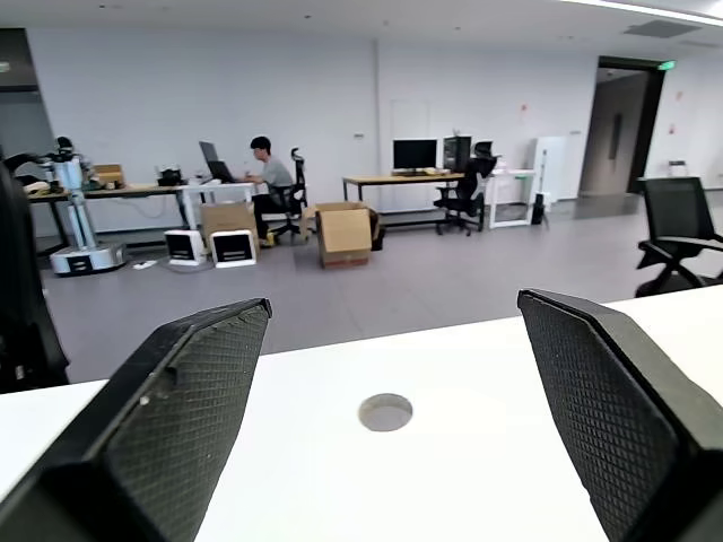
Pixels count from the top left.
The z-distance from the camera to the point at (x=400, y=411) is 13.6 in.
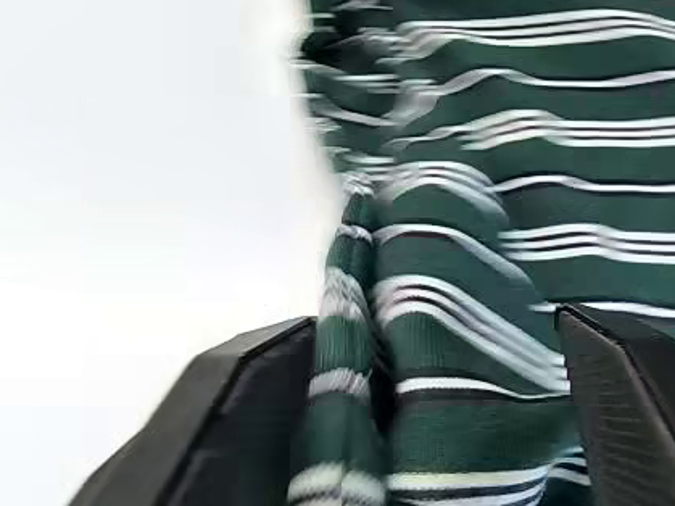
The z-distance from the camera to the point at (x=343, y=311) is 4.0 in.
